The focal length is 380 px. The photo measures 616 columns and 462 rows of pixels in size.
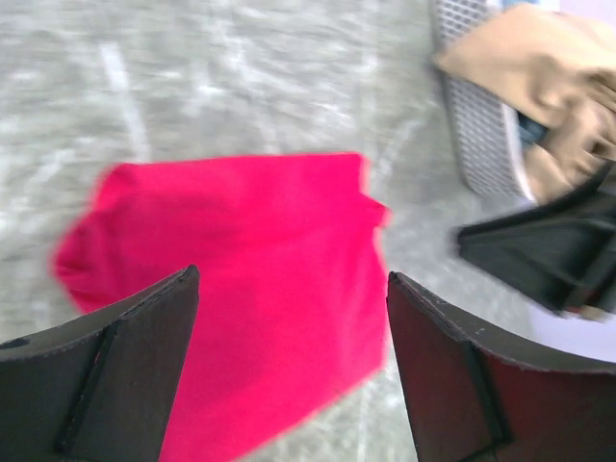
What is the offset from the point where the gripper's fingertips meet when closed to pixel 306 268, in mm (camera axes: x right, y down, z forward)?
(6, 11, 168)

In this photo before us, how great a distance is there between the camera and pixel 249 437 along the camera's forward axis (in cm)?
27.6

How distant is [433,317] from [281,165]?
24.0 cm

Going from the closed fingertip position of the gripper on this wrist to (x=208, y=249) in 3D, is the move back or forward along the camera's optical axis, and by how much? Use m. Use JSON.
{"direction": "forward", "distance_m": 0.111}

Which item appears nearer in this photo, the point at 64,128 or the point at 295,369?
the point at 64,128

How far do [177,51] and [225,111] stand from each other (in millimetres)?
53

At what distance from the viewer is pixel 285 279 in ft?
0.995

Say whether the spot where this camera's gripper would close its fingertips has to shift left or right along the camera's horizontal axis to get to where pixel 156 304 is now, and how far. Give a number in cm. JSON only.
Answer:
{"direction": "left", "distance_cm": 3.7}

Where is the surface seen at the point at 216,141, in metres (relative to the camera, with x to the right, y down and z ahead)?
(-0.070, -0.071, 0.291)

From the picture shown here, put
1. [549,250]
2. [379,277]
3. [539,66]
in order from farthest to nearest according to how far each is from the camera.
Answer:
[539,66]
[379,277]
[549,250]

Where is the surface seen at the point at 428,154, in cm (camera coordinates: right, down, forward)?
(15.9, -10.3, 48.9)

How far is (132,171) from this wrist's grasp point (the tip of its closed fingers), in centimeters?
13.8

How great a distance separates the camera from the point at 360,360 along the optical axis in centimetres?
35.8

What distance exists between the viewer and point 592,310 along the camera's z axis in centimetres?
23.8

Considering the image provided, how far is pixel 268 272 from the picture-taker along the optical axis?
0.957ft

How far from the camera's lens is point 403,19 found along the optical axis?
0.466m

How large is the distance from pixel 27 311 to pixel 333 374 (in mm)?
234

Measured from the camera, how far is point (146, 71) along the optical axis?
259mm

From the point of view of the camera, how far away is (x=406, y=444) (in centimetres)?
43.2

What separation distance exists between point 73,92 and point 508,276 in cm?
30.7

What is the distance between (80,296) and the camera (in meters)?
0.218

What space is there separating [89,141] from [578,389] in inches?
10.44

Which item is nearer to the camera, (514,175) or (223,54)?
(223,54)

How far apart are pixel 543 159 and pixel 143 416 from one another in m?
0.507

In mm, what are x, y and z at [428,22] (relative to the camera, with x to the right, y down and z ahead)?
(165, -286, 505)

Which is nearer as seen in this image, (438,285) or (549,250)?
(549,250)

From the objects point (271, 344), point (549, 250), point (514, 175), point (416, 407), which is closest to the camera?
point (416, 407)
